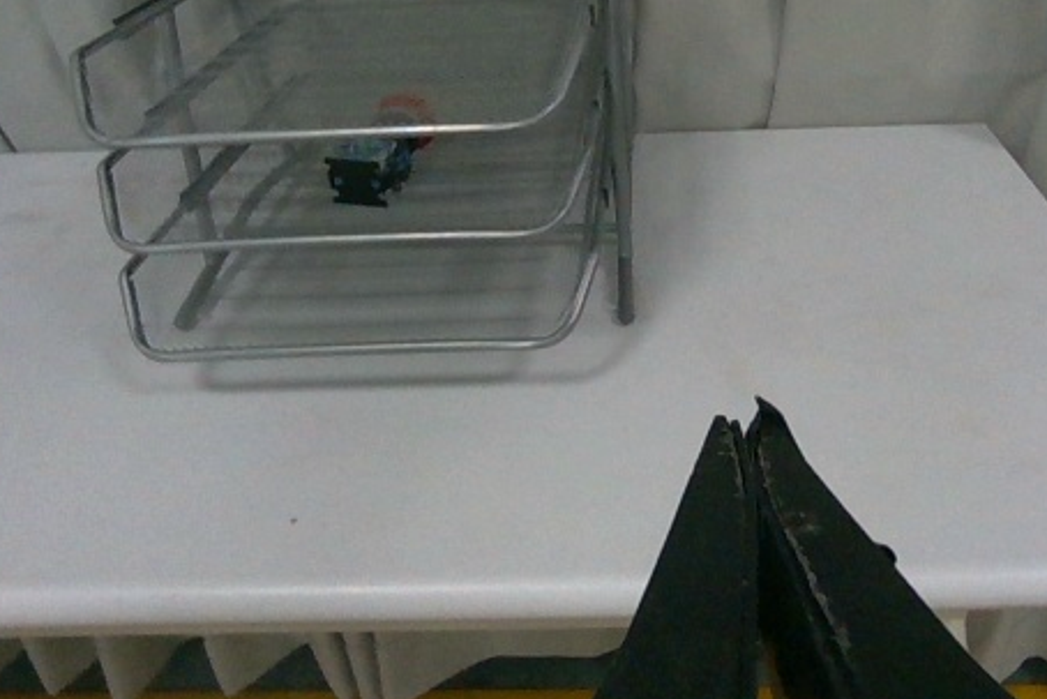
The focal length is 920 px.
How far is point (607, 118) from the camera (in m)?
0.546
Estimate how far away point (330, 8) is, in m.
0.644
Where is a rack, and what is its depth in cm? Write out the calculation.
Pixel: (365, 130)
Opposite edges: (78, 110), (631, 89)
Span in pixels = √((631 - 78)² + (110 - 89)²) = 553 px
Real span ≈ 28.9 cm
Distance = focal length × real span / span in pixels = 920 × 28.9 / 553 = 48.1 cm
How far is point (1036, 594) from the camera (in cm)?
39.7
